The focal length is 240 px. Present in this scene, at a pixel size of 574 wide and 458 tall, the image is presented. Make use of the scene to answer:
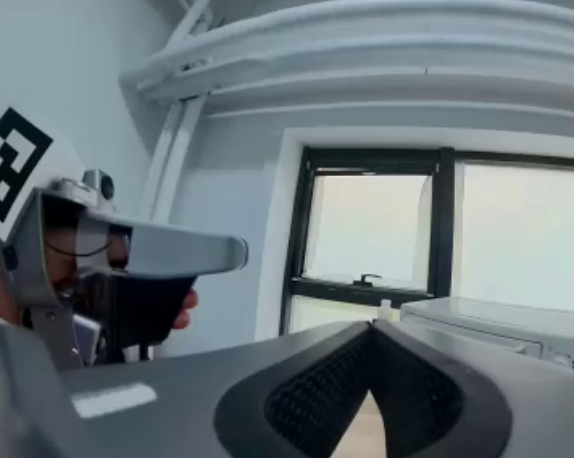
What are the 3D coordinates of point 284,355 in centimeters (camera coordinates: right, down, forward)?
(-0.3, 4.5, 8.5)

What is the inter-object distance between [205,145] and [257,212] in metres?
0.67

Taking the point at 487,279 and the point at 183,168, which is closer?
the point at 487,279

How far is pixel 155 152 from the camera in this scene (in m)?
1.51

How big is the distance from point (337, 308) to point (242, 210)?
2.560 ft

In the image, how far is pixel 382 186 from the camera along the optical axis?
1.42 meters

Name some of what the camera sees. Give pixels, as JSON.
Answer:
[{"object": "oven", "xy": [495, 329]}]

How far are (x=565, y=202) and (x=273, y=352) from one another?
6.073 feet

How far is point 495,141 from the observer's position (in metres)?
0.89

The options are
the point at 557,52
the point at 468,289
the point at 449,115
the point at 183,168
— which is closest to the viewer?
the point at 557,52

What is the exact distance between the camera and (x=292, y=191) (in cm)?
152.8

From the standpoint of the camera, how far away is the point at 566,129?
65.0 centimetres

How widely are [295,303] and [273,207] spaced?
61.3 centimetres

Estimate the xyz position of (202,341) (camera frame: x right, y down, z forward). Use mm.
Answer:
(-502, 630, 1399)

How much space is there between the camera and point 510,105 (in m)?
0.80

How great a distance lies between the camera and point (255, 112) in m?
1.49

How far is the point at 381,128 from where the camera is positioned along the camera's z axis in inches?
44.40

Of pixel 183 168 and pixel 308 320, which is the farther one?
pixel 183 168
